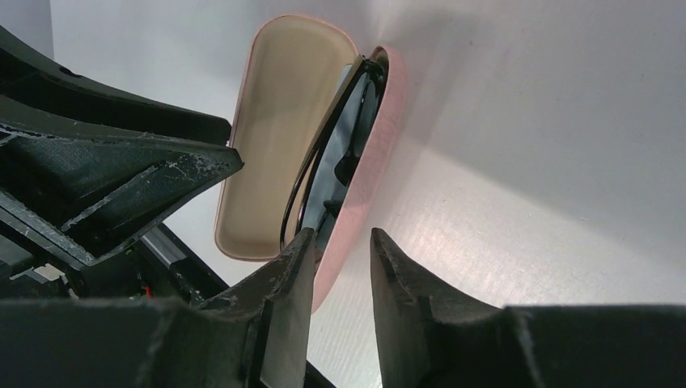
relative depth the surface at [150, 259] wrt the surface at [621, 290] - 24.5 cm
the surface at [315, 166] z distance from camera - 17.5 cm
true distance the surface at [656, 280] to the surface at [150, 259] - 43.7 cm
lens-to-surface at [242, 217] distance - 21.5 cm
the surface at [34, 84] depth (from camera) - 15.3 cm
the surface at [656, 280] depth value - 14.3 cm
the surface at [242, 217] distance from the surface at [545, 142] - 17.0 cm
